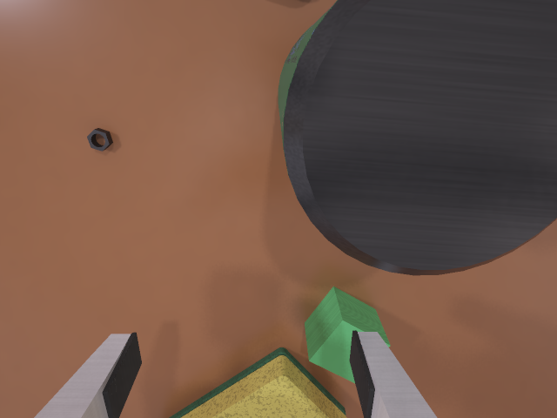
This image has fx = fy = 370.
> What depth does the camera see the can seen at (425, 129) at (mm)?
It's 78 mm away.
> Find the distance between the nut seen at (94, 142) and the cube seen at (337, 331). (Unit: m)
Best guess: 0.158 m.
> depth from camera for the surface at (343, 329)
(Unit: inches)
Close to 7.6 in.
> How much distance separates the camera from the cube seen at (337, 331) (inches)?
The camera is 7.7 in from the cube seen at (337, 331).
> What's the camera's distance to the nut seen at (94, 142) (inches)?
The nut seen at (94, 142) sits about 7.3 in away.
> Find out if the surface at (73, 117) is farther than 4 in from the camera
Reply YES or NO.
YES
